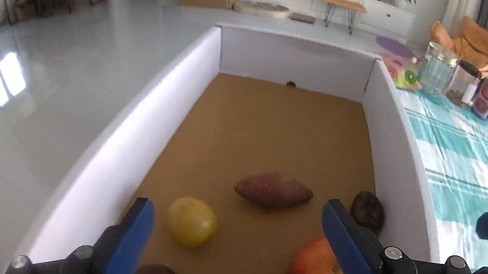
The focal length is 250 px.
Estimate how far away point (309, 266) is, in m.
0.177
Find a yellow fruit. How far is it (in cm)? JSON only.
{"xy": [191, 217], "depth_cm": 20.9}
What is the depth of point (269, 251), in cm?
22.6
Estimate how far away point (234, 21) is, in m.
2.225
